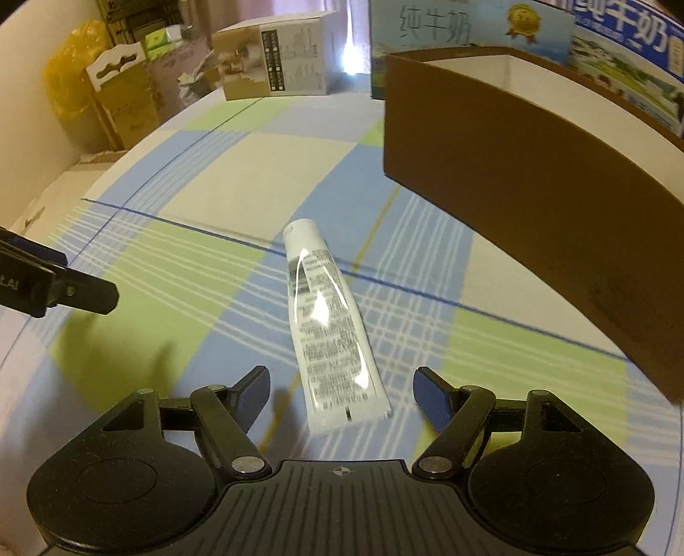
Report the depth difference of the point at (415, 90) with respect to the point at (195, 404). [metres] Digits only.
0.113
Note to self: check how much farther the point at (314, 22) is from the camera than the point at (493, 102). [metres] Digits only.
0.168
Estimate the distance between the camera and the point at (324, 464). [metres] Digits only.
0.058
camera to the point at (196, 173) distance pls
[metres] Digits only.
0.317
Check whether the distance from the camera to the point at (385, 160) exceeds 0.5 meters.
No.
